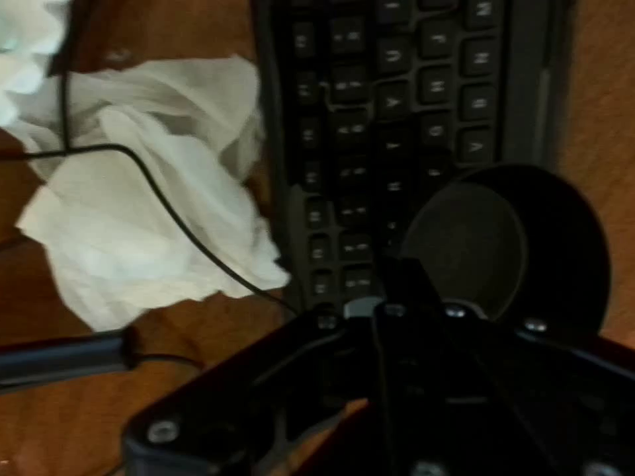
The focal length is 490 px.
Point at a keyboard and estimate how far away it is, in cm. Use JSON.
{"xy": [415, 84], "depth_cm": 21.0}
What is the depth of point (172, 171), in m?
0.215
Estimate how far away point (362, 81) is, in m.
0.206
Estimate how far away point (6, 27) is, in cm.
21.1
